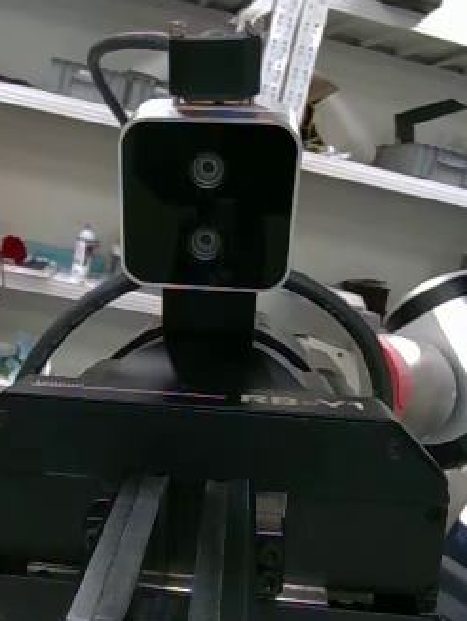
Prompt: For the log: distance between the surface at (x=50, y=158) and the surface at (x=90, y=126) (feet)? Reply in plain English.
Response: I get 0.6 ft.

Prompt: between the surface at (x=272, y=261) and the surface at (x=12, y=141) which is further from camera
Reply in plain English.
Response: The surface at (x=12, y=141) is more distant.

Prompt: what is distance of the surface at (x=346, y=25) to the camera
I need it in feet. Reply in plain English.
Response: Roughly 9.1 ft.

Prompt: Depth estimate for the surface at (x=90, y=126), please. I need it in feet. Reply in plain English.
Response: I'd say 9.3 ft.

Prompt: How far is the surface at (x=272, y=261) from the surface at (x=380, y=301) (feet)? Reply in plain English.
Response: 9.8 ft or so.

Prompt: Which one is less deep in the scene, the surface at (x=380, y=301) or the surface at (x=40, y=432)? Reply in plain English.
Response: The surface at (x=40, y=432) is closest.

Prompt: How far away from the viewer does the surface at (x=50, y=158) sit (feet)? Reply in plain English.
Response: The depth is 9.3 ft.

